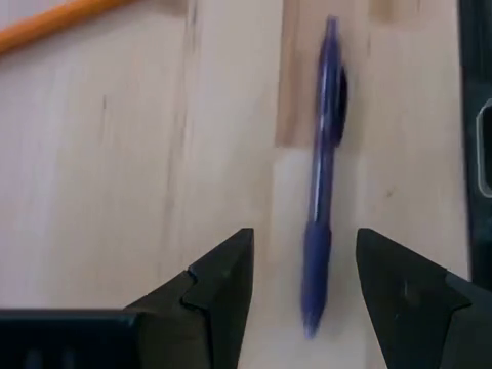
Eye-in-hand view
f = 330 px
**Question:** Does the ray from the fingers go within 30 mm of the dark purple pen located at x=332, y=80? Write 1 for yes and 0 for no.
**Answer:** 0

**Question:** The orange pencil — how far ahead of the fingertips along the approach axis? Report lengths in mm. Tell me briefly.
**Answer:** About 58 mm, forward only.

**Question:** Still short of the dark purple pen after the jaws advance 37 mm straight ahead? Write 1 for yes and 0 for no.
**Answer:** 1

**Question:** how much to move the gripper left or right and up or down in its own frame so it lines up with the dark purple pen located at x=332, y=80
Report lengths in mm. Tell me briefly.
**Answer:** It's 13 mm right and 49 mm up.

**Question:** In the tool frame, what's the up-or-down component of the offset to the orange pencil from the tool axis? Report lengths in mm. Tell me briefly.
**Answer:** About 74 mm up.

